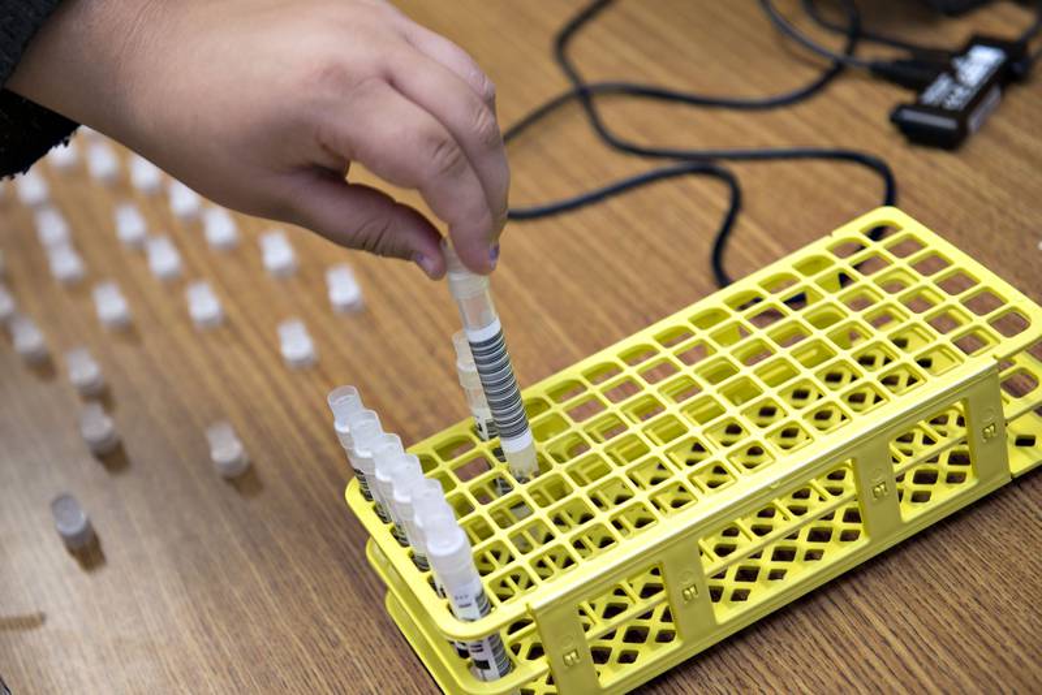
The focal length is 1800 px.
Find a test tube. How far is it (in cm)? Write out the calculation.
Pixel: (494, 366)
Edges: (444, 241), (530, 478)
Size in the image = √((530 - 444)² + (478 - 241)²) = 252 px
True size ≈ 6.7 cm
Distance from the camera = focal length · true size / size in the image = 1800 · 6.7 / 252 = 47.9 cm
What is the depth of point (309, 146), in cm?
44.2
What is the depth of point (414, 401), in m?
0.585
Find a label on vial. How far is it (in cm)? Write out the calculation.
Pixel: (499, 380)
Edges: (482, 328), (516, 437)
Size in the image = √((516 - 482)² + (437 - 328)²) = 114 px
True size ≈ 3.0 cm
Distance from the camera = focal length · true size / size in the image = 1800 · 3.0 / 114 = 47.4 cm
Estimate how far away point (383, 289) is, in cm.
63.2
